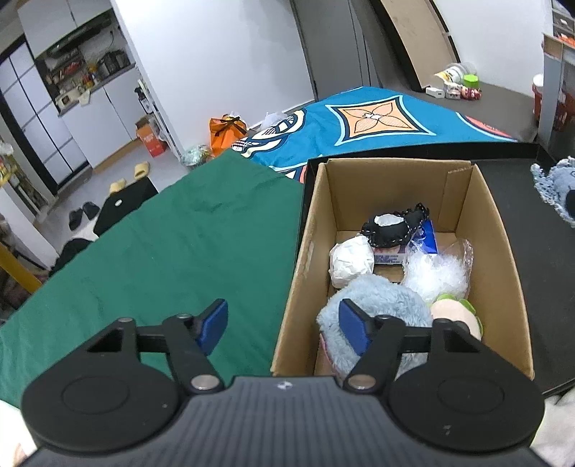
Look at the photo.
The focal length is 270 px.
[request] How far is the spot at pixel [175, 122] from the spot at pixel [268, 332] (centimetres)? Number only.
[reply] 130.5
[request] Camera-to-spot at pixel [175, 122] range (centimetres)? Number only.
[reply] 121.3
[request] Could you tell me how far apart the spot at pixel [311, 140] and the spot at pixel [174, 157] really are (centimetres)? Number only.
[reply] 146.8
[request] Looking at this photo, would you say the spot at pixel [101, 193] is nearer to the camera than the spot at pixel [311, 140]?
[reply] No.
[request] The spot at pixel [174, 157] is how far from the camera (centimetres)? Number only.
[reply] 164.4
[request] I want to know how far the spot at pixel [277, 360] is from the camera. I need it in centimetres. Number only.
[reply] 13.2
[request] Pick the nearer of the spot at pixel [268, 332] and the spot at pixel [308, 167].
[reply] spot at pixel [268, 332]
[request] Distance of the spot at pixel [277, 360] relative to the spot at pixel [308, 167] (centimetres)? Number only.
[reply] 29.1
